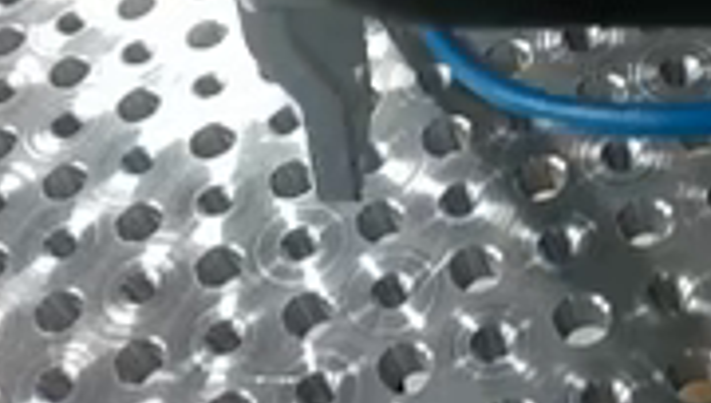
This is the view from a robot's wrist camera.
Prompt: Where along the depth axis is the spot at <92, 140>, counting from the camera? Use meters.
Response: I'd say 0.23 m.

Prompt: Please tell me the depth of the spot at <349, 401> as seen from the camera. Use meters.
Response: That's 0.19 m.

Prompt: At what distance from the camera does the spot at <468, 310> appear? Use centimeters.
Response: Estimated at 19 cm.

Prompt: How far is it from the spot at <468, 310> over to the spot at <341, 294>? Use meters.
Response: About 0.02 m.

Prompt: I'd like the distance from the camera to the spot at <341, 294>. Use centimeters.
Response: Close to 20 cm.

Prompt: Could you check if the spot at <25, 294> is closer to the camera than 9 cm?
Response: no

